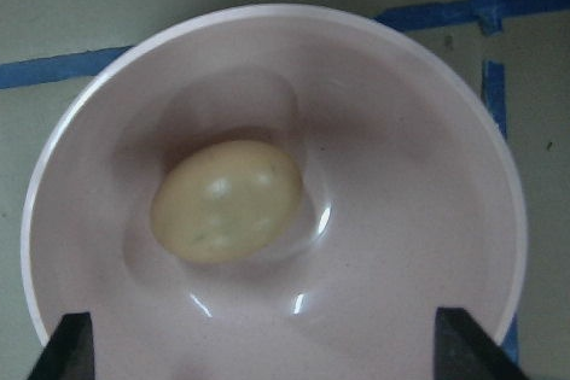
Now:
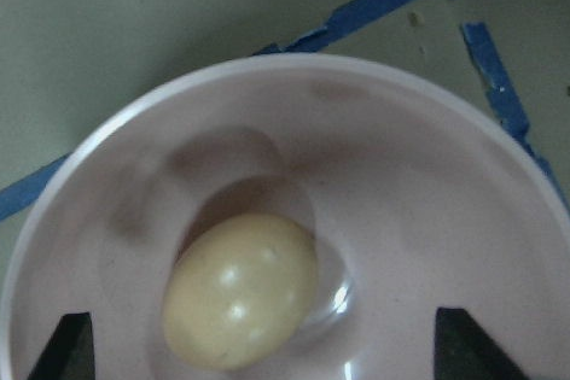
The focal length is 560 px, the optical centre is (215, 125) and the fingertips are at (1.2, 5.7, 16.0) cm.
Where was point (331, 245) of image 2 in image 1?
[310, 198]
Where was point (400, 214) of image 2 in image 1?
[380, 194]
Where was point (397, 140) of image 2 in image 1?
[405, 130]
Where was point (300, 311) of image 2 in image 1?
[268, 236]
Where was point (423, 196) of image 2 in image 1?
[406, 184]
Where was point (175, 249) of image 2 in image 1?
[181, 152]
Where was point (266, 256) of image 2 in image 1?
[259, 179]
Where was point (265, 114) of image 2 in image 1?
[301, 70]
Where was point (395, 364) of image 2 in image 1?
[340, 307]
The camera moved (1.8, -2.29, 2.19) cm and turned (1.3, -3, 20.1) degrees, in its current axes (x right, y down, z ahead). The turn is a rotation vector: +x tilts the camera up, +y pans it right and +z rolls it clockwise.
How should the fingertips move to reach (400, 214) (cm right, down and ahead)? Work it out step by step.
Match in image 1: (380, 194)
Lens distortion: small
With the camera's turn undone = (380, 194) rotated by (-1.3, 3, -20.1) degrees = (428, 141)
Disparity in y = 141 - 214 = -73 px
Pixels from centre = 141 - 125 = 16 px
Depth = (focal length * move down - pixels from centre * move ahead) / disparity = (560 * (-2.29) - 16 * 2.19) / (-73) = (-1282.4 - 35.04) / (-73) = -1317.44 / (-73) = 18.0 cm
Right of the camera = (x - centre x) * depth / focal length = (400 - 215) * 18.0 / 560 = 5.9 cm
Down from the camera = (y - centre y) * depth / focal length = (214 - 125) * 18.0 / 560 = 2.9 cm
Offset = (right, down, depth) - fingertips = (5.9, 2.9, 18.0) - (1.2, 5.7, 16.0) = (4.7, -2.8, 2.0) cm
If I closed now, would that point be between the fingertips? no
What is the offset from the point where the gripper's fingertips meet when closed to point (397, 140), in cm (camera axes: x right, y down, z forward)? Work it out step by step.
Match in image 1: (405, 130)
Lens distortion: small
With the camera's turn undone = (405, 130) rotated by (-1.3, 3, -20.1) degrees = (430, 71)
Disparity in y = 71 - 140 = -69 px
Pixels from centre = 71 - 125 = -54 px
Depth = (focal length * move down - pixels from centre * move ahead) / disparity = (560 * (-2.29) - (-54) * 2.19) / (-69) = (-1282.4 - (-118.26)) / (-69) = -1164.14 / (-69) = 16.9 cm
Right of the camera = (x - centre x) * depth / focal length = (397 - 215) * 16.9 / 560 = 5.5 cm
Down from the camera = (y - centre y) * depth / focal length = (140 - 125) * 16.9 / 560 = 0.5 cm
Offset = (right, down, depth) - fingertips = (5.5, 0.5, 16.9) - (1.2, 5.7, 16.0) = (4.3, -5.2, 0.9) cm
If I closed now, would that point be between the fingertips? no
